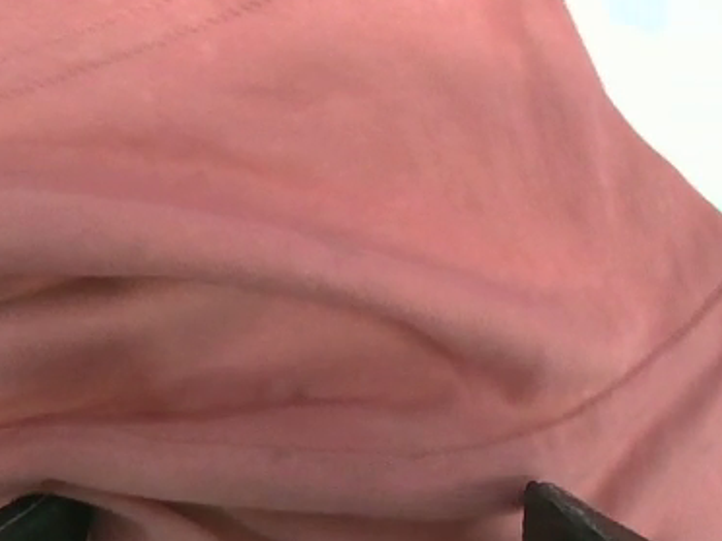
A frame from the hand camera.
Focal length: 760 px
Input: Distance of the cloth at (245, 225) from the gripper fingertips?
A. 53 millimeters
B. 26 millimeters
C. 6 millimeters
D. 13 millimeters
Output: A
